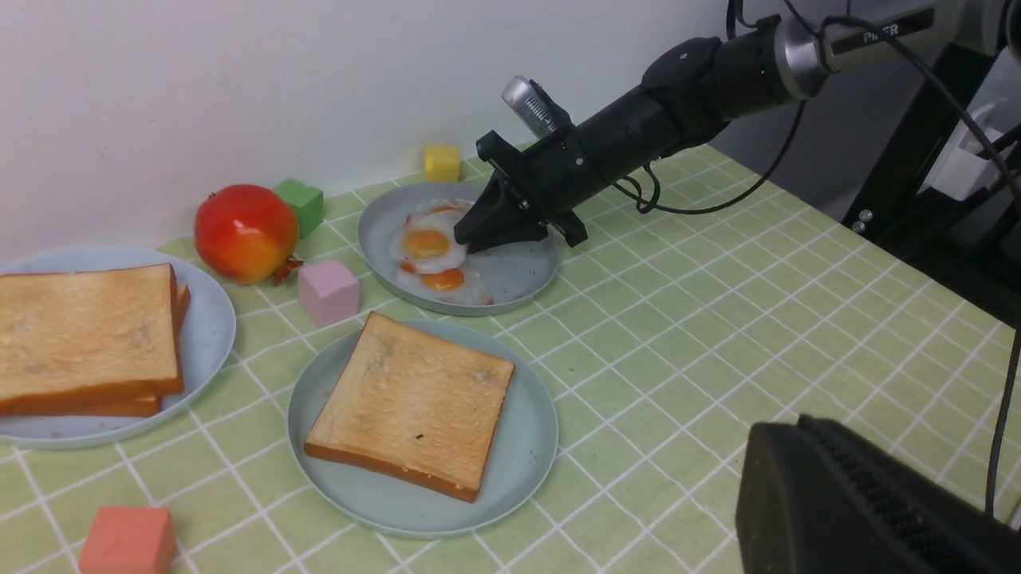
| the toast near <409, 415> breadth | 4.5 inches. |
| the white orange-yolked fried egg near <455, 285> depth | 26.2 inches. |
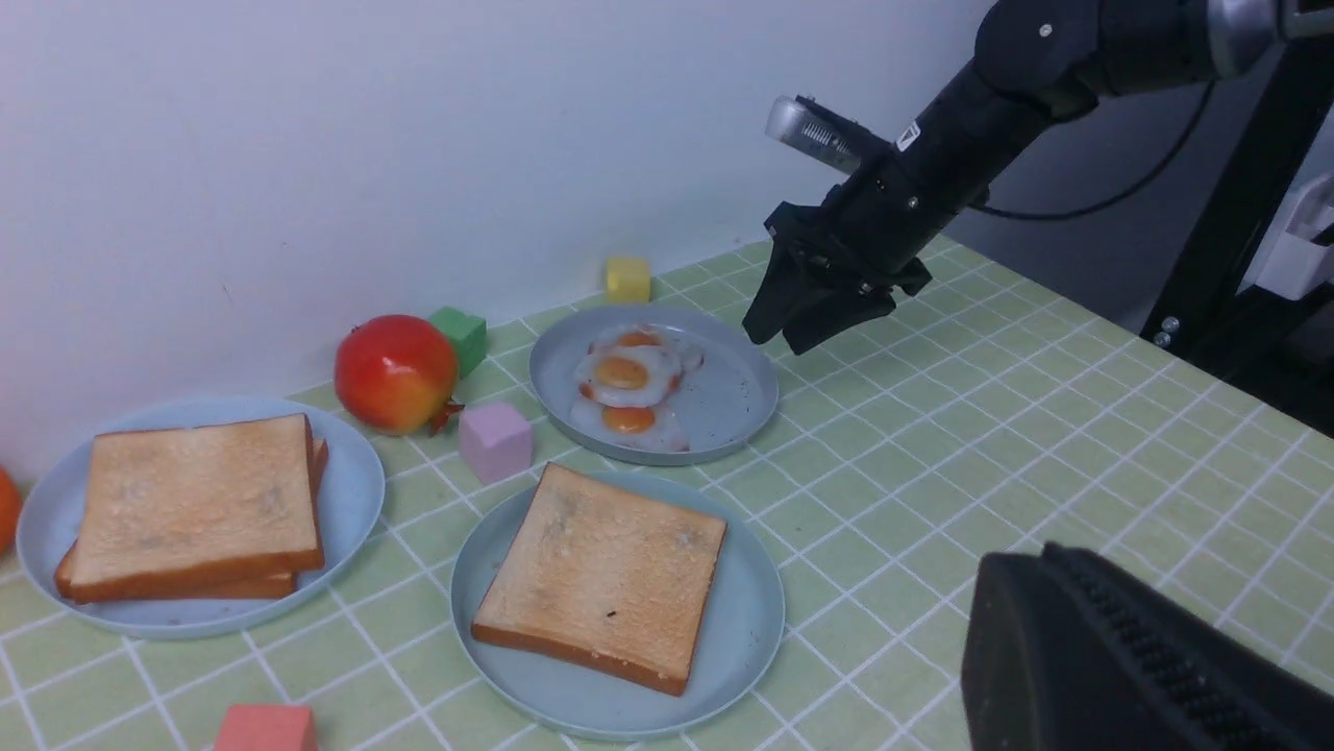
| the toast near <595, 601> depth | 20.4 inches. |
